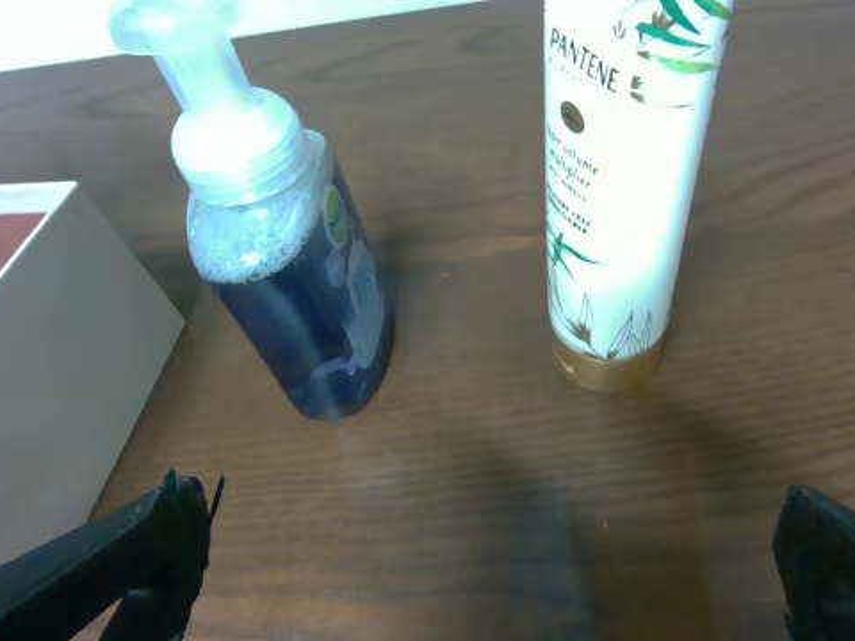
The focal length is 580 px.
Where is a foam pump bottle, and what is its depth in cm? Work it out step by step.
Pixel: (275, 234)
Opposite edges: (188, 226), (340, 171)
Apparent size = √((340 − 188)² + (226 − 171)²) = 162 px
True size ≈ 5.6 cm
Depth = focal length × true size / apparent size = 580 × 5.6 / 162 = 20.0 cm
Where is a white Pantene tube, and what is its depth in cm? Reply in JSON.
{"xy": [635, 50], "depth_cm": 13.7}
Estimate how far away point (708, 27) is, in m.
0.14
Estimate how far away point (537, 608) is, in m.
0.20
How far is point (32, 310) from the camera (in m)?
0.22
